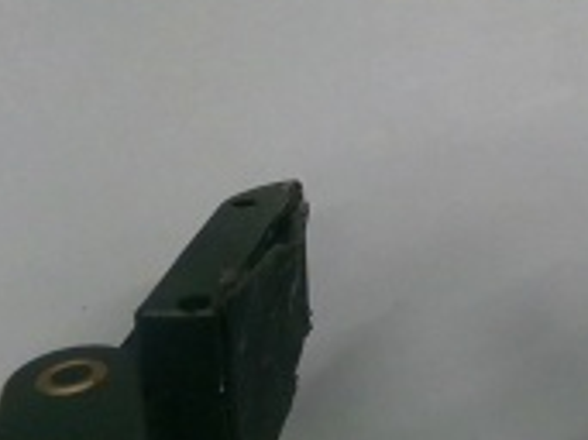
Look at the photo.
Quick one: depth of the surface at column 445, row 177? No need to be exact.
About 13 centimeters from the camera.
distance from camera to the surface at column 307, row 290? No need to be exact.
12 centimeters or so.
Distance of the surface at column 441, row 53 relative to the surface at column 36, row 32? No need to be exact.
8 centimeters or so.
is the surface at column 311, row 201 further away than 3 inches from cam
yes
